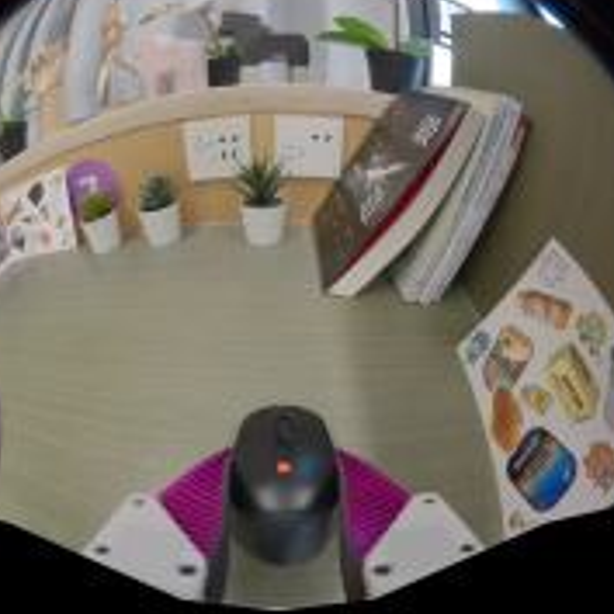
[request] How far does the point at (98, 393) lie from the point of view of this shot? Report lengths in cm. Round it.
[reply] 21 centimeters
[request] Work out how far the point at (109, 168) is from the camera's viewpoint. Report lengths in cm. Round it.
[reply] 35 centimeters
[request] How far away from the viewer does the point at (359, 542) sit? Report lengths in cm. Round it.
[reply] 7 centimeters
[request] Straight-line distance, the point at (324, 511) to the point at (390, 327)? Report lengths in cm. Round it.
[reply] 21 centimeters
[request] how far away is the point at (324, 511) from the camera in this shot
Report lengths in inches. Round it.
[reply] 4 inches
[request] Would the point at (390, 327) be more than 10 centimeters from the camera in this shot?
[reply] yes
